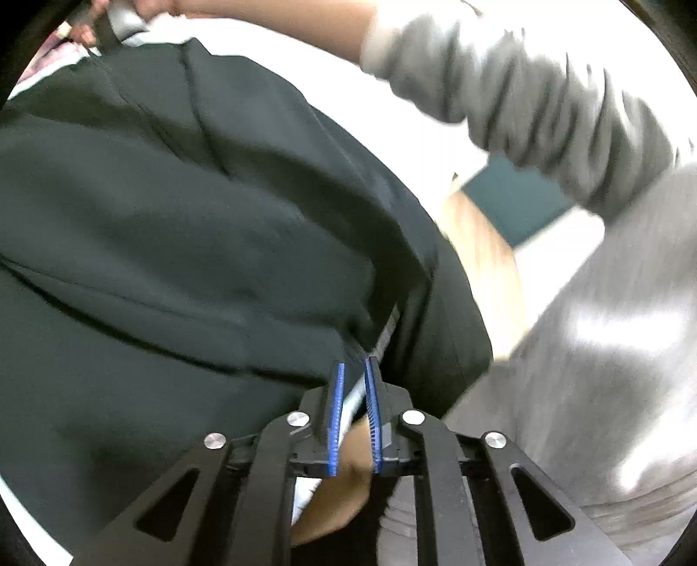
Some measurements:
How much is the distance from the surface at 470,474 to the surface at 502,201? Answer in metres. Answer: 2.50 m
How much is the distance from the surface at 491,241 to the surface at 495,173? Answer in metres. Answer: 0.59 m
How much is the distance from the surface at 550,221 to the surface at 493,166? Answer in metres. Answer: 0.82 m
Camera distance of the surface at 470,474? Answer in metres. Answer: 0.06 m
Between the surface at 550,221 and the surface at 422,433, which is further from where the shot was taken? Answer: The surface at 550,221
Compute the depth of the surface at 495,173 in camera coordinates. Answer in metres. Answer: 1.81 m
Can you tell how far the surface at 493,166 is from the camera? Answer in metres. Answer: 1.77 m
